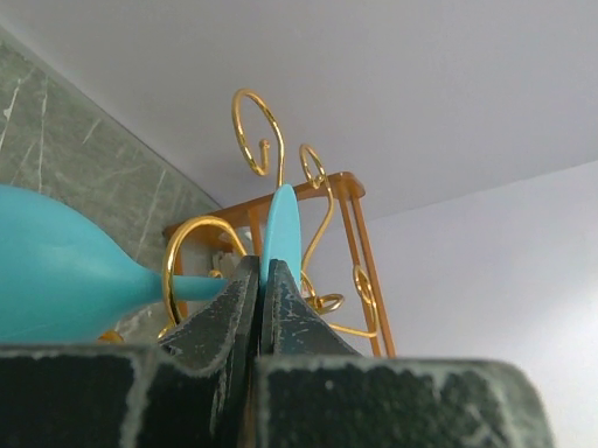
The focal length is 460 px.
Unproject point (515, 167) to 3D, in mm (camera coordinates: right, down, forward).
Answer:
(413, -108, 877)

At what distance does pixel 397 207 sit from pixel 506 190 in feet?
0.701

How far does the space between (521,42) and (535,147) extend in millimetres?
267

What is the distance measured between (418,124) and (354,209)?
0.189 meters

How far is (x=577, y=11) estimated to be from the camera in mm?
578

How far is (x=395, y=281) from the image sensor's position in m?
0.934

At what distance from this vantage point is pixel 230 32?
56.4 centimetres

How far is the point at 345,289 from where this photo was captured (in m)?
0.964

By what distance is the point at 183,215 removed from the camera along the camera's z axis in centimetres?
78.1

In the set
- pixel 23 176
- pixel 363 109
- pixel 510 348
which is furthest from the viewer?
pixel 510 348

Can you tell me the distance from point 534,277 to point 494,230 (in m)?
0.112

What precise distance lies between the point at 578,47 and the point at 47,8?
2.261 feet

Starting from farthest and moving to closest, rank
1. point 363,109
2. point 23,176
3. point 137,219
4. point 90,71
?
1. point 363,109
2. point 137,219
3. point 90,71
4. point 23,176

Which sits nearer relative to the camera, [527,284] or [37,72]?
[37,72]

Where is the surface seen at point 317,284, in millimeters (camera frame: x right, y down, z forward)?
(39, 129, 991)

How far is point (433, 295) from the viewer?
893mm

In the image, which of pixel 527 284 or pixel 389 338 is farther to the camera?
pixel 527 284

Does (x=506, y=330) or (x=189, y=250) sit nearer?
(x=189, y=250)

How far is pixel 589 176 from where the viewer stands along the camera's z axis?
86.3cm

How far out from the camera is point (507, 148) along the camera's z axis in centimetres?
82.3

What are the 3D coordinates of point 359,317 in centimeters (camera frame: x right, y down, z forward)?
(12.1, 18.9, 93.0)

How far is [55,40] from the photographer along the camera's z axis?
0.550m

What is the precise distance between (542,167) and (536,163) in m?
0.019
